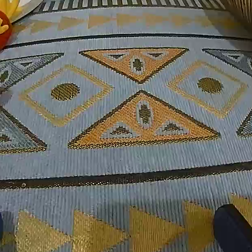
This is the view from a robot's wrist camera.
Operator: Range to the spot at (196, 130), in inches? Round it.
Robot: 5 inches.
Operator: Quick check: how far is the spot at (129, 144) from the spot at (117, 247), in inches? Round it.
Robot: I get 2 inches.
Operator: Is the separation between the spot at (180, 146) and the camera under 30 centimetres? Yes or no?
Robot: Yes.
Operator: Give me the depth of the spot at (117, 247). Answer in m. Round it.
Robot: Depth: 0.10 metres.
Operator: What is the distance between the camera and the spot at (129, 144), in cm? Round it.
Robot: About 13 centimetres from the camera.
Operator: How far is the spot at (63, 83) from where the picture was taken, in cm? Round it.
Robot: Depth: 16 centimetres.
